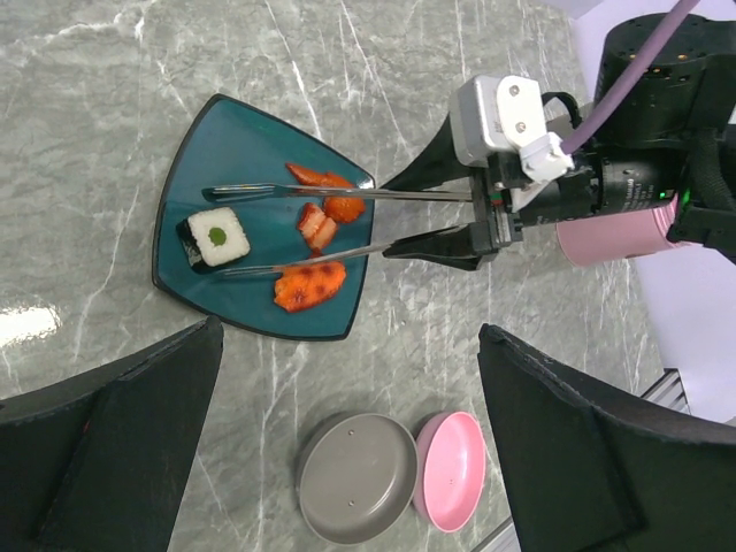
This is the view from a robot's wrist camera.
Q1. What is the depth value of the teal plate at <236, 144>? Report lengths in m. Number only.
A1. 0.37

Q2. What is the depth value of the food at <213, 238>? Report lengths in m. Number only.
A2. 0.33

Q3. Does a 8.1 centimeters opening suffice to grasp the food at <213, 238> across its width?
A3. yes

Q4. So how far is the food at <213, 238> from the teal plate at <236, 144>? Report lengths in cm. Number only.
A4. 9

